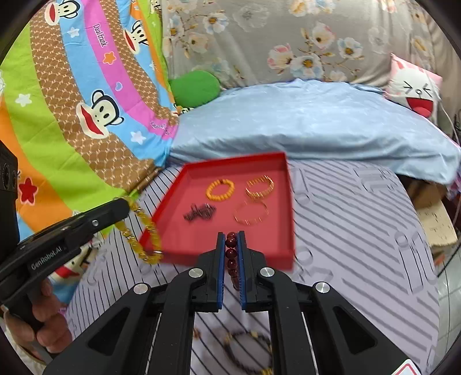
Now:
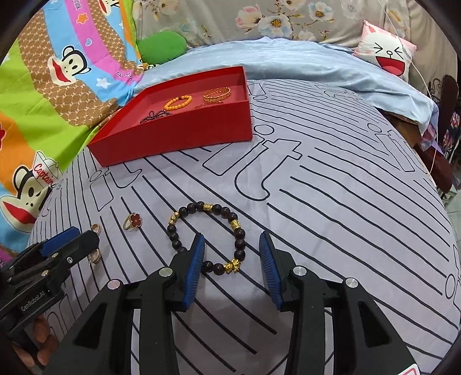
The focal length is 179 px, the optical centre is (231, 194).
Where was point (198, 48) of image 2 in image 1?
[232, 91]
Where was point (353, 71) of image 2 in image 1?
[390, 136]
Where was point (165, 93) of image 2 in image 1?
[206, 171]
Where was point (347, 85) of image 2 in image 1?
[383, 154]
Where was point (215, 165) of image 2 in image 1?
hidden
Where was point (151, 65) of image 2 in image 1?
[185, 109]
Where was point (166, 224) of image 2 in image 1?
[221, 340]
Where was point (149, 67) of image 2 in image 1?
[183, 110]
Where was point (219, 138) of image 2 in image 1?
hidden
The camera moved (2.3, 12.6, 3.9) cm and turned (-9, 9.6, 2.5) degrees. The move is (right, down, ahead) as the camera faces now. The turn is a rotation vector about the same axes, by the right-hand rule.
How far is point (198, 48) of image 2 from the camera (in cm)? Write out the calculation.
Same point in image 1: (232, 91)
Lens distortion: too large to triangulate
Depth ≈ 88.6 cm
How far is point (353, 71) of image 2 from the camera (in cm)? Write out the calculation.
Same point in image 1: (390, 136)
Lens distortion: too large to triangulate
Depth ≈ 34.5 cm
